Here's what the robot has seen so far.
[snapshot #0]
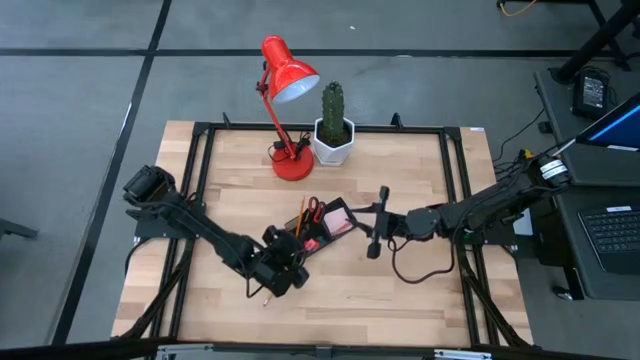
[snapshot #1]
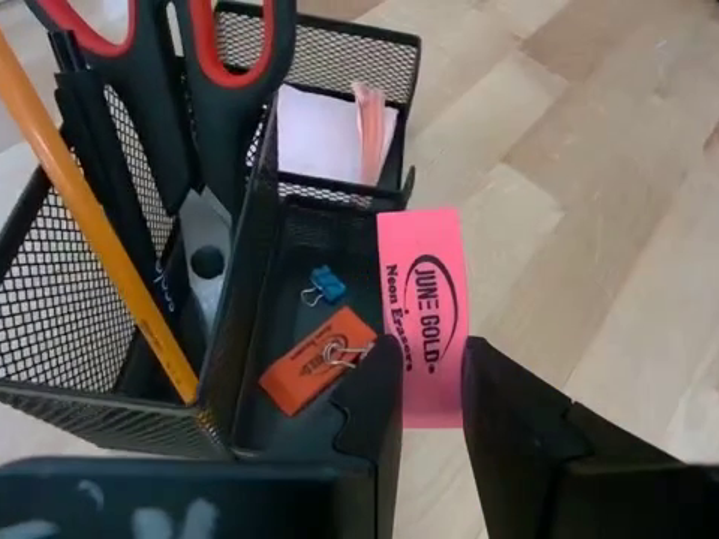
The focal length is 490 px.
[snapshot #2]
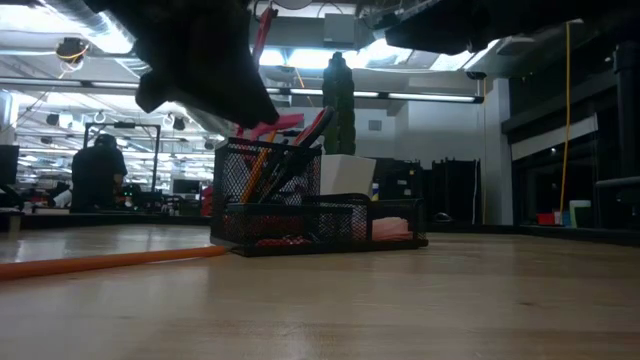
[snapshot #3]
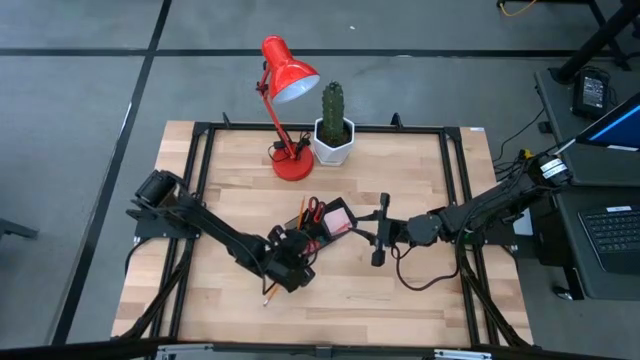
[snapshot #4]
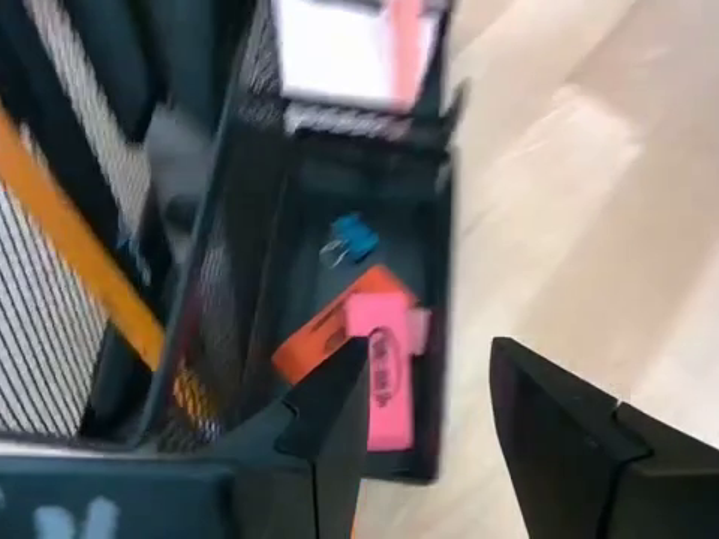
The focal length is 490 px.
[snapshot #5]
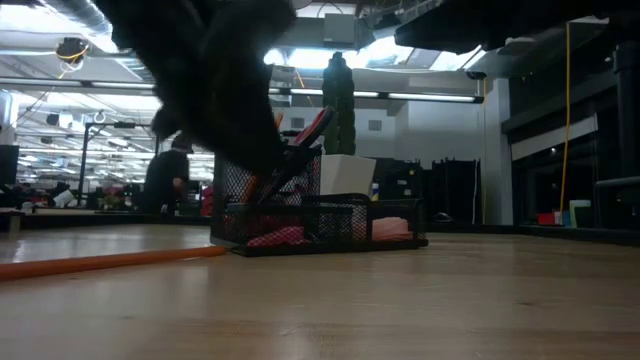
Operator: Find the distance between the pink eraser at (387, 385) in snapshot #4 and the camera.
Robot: The estimated depth of the pink eraser at (387, 385) in snapshot #4 from the camera is 15.2 cm.
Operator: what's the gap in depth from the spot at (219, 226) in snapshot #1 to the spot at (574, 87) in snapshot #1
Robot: Relative to the spot at (219, 226) in snapshot #1, the spot at (574, 87) in snapshot #1 is further back by 18.0 cm.
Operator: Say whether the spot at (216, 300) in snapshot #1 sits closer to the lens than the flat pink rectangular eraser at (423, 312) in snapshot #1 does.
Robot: no
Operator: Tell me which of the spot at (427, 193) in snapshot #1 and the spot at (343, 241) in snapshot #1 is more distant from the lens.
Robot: When the spot at (427, 193) in snapshot #1 and the spot at (343, 241) in snapshot #1 are compared by camera distance, the farther is the spot at (427, 193) in snapshot #1.
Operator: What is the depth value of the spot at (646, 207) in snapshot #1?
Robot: Measured from the camera, the spot at (646, 207) in snapshot #1 is 28.6 cm away.
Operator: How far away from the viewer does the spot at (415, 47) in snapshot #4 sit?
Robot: The estimated depth of the spot at (415, 47) in snapshot #4 from the camera is 20.3 cm.
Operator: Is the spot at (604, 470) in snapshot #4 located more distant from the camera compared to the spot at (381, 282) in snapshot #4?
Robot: no
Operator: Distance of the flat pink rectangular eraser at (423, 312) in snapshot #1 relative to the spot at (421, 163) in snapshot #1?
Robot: The actual distance between the spot at (421, 163) in snapshot #1 and the flat pink rectangular eraser at (423, 312) in snapshot #1 is close to 18.2 cm.
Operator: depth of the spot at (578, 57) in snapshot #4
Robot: The scene depth at the spot at (578, 57) in snapshot #4 is 23.9 cm.
